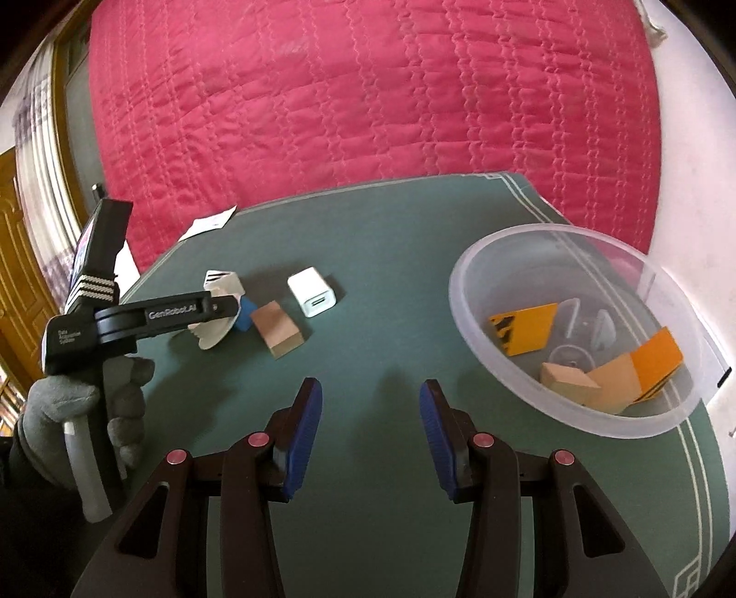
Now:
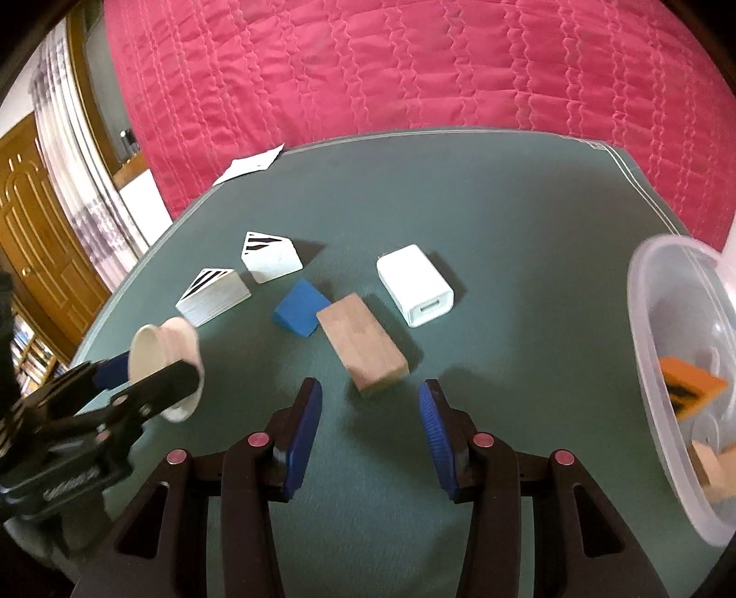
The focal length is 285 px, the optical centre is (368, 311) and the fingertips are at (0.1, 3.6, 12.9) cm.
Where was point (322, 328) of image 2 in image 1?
[253, 321]
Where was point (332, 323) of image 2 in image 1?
[259, 317]
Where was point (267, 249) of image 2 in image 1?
[220, 279]
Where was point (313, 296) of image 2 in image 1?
[249, 306]
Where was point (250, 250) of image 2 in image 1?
[208, 281]
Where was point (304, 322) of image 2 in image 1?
[243, 322]
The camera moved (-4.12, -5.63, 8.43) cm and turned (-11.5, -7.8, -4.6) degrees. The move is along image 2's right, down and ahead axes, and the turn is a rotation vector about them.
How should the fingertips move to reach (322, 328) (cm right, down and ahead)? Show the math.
In image 1: (253, 321)
Lens distortion: small
With the camera's turn undone = (253, 321) rotated by (11.5, 7.8, 4.6) degrees = (297, 257)
Parallax in y = 257 - 328 = -71 px
Pixels from centre = 257 - 311 = -54 px
Depth = (focal length · move down - pixels from centre · move ahead) / parallax = (285 · (-5.63) - (-54) · 8.43) / (-71) = (-1604.55 - (-455.22)) / (-71) = -1149.33 / (-71) = 16.2 cm
Right of the camera = (x - centre x) · depth / focal length = (322 - 368) · 16.2 / 285 = -2.6 cm
Down from the camera = (y - centre y) · depth / focal length = (328 - 311) · 16.2 / 285 = 1.0 cm
From the fingertips = (right, down, depth) - fingertips = (-2.6, 1.0, 16.2) - (0.1, 3.6, 12.9) = (-2.7, -2.6, 3.3) cm
Between the fingers? no
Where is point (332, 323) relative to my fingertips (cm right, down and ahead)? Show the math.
In image 1: (259, 317)
Lens distortion: small
With the camera's turn undone = (259, 317) rotated by (11.5, 7.8, 4.6) degrees = (302, 253)
Parallax in y = 253 - 323 = -70 px
Pixels from centre = 253 - 311 = -58 px
Depth = (focal length · move down - pixels from centre · move ahead) / parallax = (285 · (-5.63) - (-58) · 8.43) / (-70) = (-1604.55 - (-488.94)) / (-70) = -1115.61 / (-70) = 15.9 cm
Right of the camera = (x - centre x) · depth / focal length = (332 - 368) · 15.9 / 285 = -2.0 cm
Down from the camera = (y - centre y) · depth / focal length = (323 - 311) · 15.9 / 285 = 0.7 cm
From the fingertips = (right, down, depth) - fingertips = (-2.0, 0.7, 15.9) - (0.1, 3.6, 12.9) = (-2.1, -2.9, 3.0) cm
Between the fingers? no
